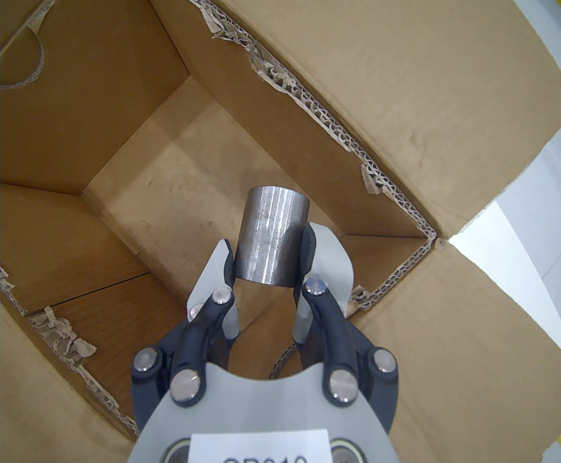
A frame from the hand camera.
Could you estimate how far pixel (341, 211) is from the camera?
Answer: 21 cm
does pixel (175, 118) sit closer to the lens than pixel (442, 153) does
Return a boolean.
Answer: false
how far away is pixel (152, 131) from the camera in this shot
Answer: 27 cm
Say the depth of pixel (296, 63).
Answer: 11 cm
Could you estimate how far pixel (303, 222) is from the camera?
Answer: 11 cm
